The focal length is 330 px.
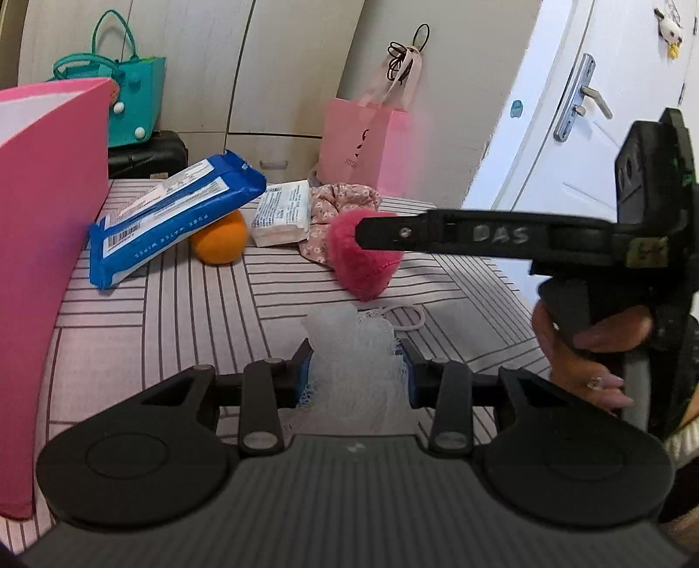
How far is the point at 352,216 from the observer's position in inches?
8.98

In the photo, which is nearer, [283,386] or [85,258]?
[283,386]

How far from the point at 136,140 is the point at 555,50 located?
927 mm

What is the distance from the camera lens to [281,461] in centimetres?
5.1

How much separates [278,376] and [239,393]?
0.057ft

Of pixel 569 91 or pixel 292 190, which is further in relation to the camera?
pixel 569 91

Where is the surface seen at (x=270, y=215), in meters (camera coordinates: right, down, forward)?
(-0.064, -0.042, 0.243)

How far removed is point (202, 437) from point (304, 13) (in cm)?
106.8

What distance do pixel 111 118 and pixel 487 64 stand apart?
817mm

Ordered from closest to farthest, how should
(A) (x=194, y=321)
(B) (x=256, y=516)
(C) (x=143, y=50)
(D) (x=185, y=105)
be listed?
(B) (x=256, y=516)
(A) (x=194, y=321)
(C) (x=143, y=50)
(D) (x=185, y=105)

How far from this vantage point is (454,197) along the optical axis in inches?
24.57

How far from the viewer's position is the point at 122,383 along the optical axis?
0.126 meters

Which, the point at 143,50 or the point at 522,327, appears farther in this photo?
the point at 143,50

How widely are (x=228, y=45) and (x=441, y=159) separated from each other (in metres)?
0.678

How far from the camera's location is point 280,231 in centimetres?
23.9

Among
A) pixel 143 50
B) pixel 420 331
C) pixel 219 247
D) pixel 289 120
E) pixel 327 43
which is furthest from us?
pixel 289 120

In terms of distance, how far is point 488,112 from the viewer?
20.61 inches

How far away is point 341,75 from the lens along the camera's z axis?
0.985 meters

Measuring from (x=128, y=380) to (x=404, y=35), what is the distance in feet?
3.073

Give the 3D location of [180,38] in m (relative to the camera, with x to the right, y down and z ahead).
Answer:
(-0.474, -0.633, 0.628)

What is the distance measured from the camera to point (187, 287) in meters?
0.193

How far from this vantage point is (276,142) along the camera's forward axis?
3.327 feet

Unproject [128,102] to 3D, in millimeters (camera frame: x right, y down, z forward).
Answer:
(-511, -380, 536)
